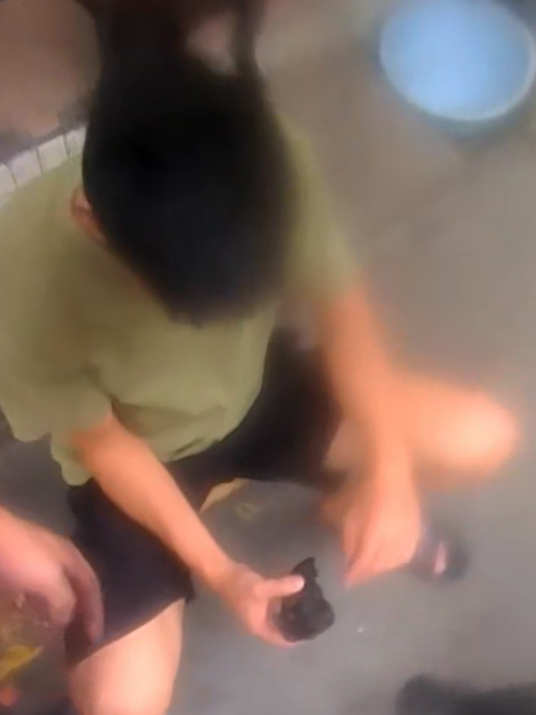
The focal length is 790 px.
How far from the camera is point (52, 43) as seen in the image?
68.27 inches

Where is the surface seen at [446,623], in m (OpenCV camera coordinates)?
(0.323, 0.484, 1.407)

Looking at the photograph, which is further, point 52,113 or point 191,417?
point 52,113

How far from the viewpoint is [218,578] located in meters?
1.026

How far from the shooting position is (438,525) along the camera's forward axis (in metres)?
1.503

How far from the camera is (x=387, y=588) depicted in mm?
1431

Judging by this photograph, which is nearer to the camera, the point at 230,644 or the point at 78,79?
the point at 230,644

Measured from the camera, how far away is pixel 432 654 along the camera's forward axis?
135.7 centimetres

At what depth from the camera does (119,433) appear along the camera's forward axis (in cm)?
105.5

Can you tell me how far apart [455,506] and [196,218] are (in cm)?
112.0

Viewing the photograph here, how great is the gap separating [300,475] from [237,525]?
184 mm

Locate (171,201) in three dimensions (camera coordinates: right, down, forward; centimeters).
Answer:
(-7.5, -11.6, 62.1)

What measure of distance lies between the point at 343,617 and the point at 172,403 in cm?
55.5

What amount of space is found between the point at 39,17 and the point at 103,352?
1.106m

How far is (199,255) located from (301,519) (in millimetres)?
875

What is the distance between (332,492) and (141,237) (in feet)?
2.776

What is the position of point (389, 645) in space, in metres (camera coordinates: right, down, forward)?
(0.213, 0.509, 1.354)

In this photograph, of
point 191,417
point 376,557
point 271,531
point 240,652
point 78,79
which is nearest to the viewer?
point 376,557

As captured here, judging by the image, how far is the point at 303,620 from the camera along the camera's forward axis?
0.986 m

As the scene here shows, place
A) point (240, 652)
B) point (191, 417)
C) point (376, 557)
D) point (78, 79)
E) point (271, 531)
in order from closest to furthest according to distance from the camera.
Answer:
point (376, 557)
point (191, 417)
point (240, 652)
point (271, 531)
point (78, 79)

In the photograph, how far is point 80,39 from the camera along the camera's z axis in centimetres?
173.9

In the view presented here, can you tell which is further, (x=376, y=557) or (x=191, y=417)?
(x=191, y=417)

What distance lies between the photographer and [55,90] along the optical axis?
164.0 cm
